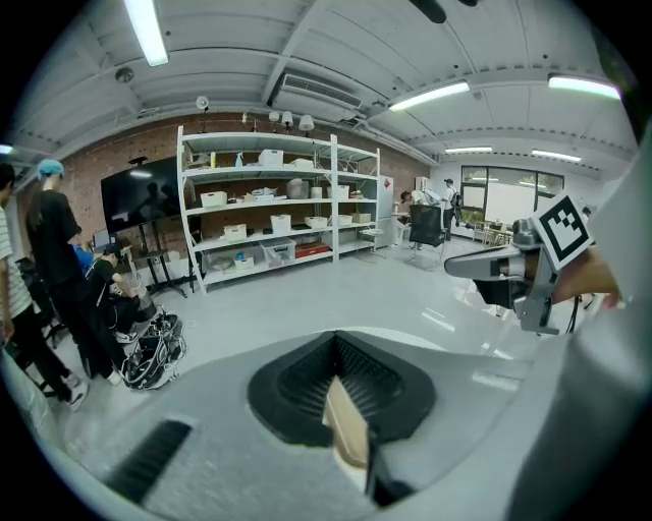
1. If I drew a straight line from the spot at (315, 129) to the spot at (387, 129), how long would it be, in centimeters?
They're about 191.8 centimeters apart.
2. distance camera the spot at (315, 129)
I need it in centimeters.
Approximately 225.5 centimeters.
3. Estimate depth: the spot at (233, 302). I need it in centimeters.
The depth is 145.9 centimeters.
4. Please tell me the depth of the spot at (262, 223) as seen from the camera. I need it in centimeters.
It's roughly 224.8 centimeters from the lens.
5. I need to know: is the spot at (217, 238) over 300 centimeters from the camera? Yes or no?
No.
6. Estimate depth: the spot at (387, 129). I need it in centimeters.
Looks like 291.6 centimeters.
